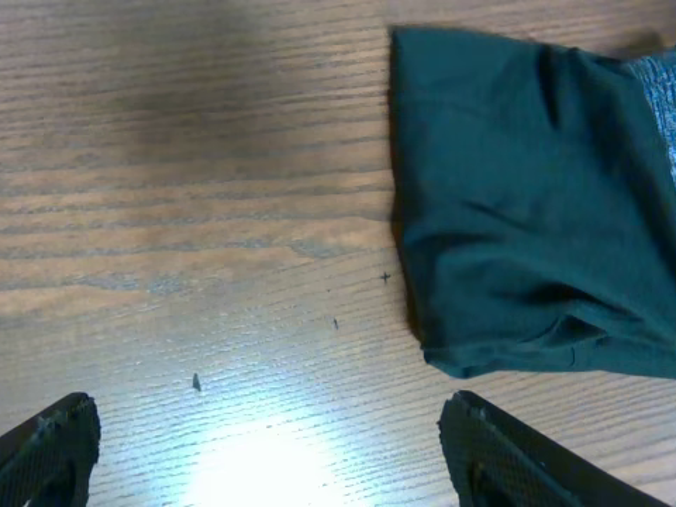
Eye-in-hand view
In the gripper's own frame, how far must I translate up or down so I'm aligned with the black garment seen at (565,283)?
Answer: 5.3 cm down
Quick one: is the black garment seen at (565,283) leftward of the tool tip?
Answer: No
